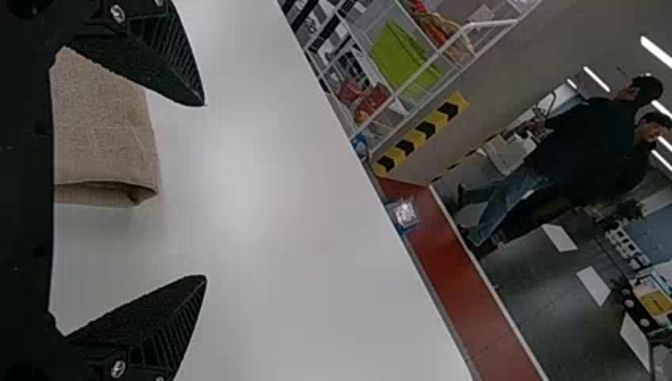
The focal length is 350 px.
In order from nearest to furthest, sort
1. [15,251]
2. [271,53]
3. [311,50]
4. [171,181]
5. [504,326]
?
[15,251]
[171,181]
[271,53]
[311,50]
[504,326]

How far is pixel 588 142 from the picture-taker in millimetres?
2707

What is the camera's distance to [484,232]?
3.06 m

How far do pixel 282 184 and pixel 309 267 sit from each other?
10.8 centimetres

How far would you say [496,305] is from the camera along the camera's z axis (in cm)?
268.2

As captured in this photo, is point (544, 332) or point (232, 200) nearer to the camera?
point (232, 200)

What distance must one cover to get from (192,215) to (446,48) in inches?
58.61

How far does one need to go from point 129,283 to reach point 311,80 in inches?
20.08

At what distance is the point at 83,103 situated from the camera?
0.867 feet

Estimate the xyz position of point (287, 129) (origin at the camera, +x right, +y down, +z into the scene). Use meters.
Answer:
(-0.077, -0.085, 0.493)

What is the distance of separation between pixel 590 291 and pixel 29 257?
21.295ft

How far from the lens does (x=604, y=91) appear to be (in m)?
6.52

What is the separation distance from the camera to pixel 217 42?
507 mm

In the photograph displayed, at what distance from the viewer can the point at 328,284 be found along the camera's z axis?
0.36m

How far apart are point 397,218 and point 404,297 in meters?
1.77

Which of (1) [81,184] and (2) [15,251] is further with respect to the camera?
(1) [81,184]

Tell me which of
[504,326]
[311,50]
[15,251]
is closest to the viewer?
[15,251]

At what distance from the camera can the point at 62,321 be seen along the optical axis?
7.85 inches

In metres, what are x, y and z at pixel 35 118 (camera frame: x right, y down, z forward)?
(-0.084, -0.019, 0.093)

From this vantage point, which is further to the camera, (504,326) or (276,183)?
(504,326)

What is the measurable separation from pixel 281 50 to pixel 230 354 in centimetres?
55.0

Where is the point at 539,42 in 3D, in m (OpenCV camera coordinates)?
(1.143, -0.846, 1.965)

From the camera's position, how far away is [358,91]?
1882 millimetres
